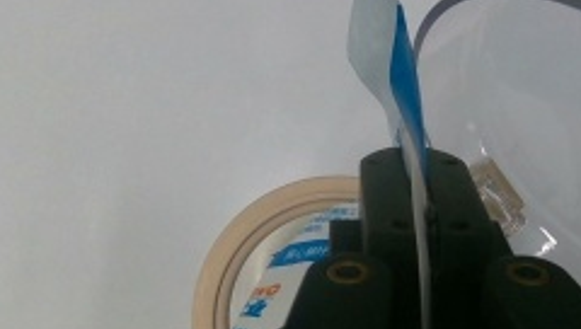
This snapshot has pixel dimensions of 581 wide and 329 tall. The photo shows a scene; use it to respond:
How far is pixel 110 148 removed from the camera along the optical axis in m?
0.25

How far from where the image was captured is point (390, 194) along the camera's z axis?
97 mm

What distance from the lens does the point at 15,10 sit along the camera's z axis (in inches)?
10.32

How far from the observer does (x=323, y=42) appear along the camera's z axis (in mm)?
246

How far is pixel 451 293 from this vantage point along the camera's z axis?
0.08 metres

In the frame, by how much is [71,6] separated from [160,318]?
0.15 meters

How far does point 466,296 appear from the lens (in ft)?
0.27

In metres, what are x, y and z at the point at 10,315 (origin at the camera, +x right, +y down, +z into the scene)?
(-0.121, 0.067, 0.247)

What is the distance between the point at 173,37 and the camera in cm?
25.3

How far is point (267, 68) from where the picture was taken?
24.7cm

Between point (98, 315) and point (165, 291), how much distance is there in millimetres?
31

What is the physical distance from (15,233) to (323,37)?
0.16m

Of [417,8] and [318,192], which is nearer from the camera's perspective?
[318,192]

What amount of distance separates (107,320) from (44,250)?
0.137 ft

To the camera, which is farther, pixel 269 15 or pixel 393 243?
pixel 269 15

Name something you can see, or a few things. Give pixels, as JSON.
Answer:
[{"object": "thin packet", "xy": [386, 49]}]

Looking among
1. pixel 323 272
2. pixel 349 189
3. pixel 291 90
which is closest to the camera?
pixel 323 272

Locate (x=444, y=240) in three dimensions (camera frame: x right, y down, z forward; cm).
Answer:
(2.5, 1.2, 8.3)
